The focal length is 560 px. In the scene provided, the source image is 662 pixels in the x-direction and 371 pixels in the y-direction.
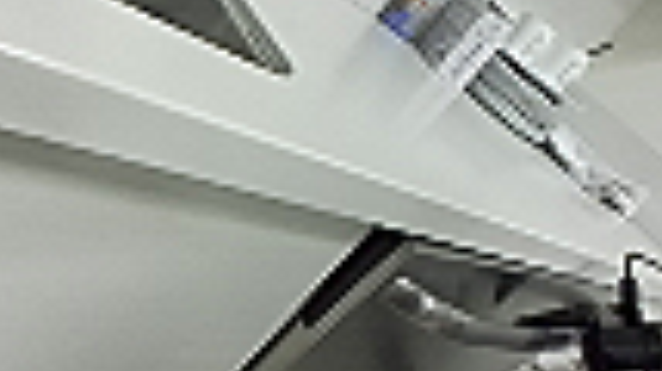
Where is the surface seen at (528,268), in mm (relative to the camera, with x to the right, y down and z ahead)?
(224, 95, 638)

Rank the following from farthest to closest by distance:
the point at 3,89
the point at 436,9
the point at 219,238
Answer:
the point at 436,9, the point at 219,238, the point at 3,89

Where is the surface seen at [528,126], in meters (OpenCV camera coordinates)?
(0.406, -0.119, 1.179)

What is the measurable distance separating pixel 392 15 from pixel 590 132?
677 mm

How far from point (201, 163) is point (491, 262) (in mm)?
376

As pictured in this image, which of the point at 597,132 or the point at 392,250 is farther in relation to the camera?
the point at 597,132

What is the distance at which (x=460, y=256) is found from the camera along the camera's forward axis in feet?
1.786

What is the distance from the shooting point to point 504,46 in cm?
121.9

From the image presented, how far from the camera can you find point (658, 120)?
140.1 centimetres

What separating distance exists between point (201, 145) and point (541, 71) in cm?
107.1

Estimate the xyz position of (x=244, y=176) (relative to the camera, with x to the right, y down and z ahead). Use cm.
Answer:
(-5.1, -0.5, 33.2)

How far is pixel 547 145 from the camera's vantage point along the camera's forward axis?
124.5cm

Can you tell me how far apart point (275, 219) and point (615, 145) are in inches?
49.17

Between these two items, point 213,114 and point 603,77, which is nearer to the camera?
point 213,114

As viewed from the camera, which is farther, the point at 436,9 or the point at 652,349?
the point at 436,9

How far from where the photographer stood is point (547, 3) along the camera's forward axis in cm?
130.8

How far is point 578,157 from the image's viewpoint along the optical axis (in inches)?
49.15

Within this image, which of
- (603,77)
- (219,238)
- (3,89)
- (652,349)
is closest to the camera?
(3,89)

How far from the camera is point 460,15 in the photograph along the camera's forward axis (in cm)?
110.6

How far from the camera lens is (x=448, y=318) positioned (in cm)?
59.3

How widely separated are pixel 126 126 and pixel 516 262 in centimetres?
46.7

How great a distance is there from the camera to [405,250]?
0.502 m

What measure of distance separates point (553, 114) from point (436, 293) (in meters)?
0.749
